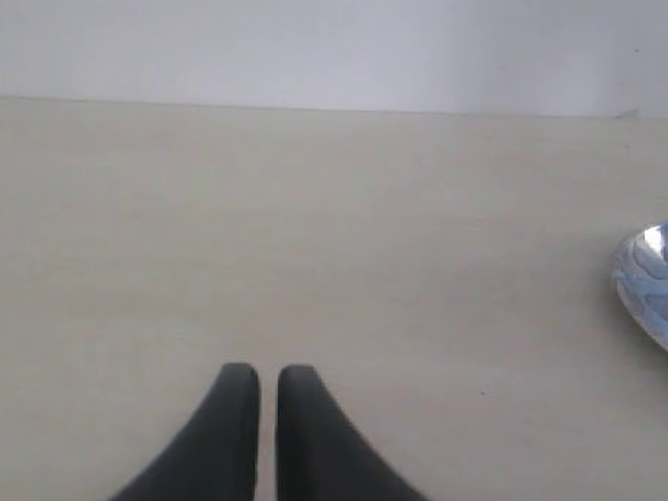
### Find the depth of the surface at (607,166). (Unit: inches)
21.7 in

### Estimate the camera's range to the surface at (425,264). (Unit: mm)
420 mm

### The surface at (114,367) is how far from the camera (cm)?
33.2 cm

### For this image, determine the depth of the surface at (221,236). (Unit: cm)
43.6 cm

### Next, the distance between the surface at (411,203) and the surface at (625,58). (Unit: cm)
27.9 cm

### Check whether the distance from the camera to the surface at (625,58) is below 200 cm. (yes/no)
yes

